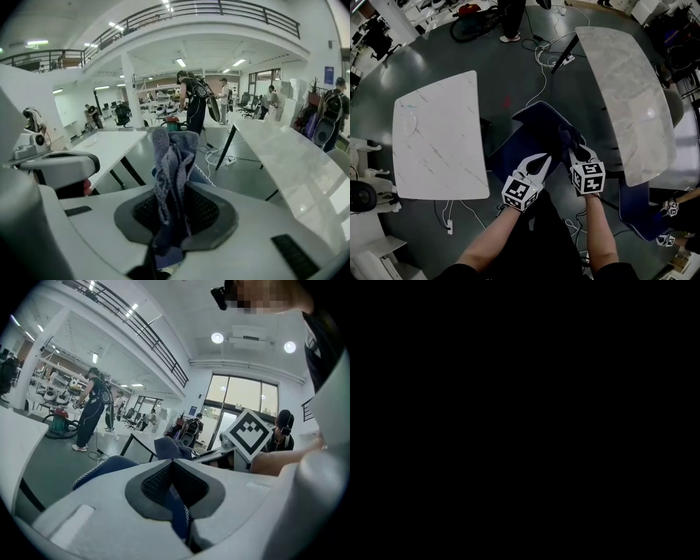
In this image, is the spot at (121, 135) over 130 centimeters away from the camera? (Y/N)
N
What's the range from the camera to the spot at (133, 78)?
Roughly 232 centimeters.
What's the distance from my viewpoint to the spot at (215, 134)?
Roughly 210 centimeters.
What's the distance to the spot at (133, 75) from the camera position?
The spot at (133, 75) sits about 228 centimeters away.
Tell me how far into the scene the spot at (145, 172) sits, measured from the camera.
141 centimeters from the camera.
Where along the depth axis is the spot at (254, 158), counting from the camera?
Estimated at 124 centimeters.
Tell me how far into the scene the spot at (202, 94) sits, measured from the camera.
About 129 centimeters.
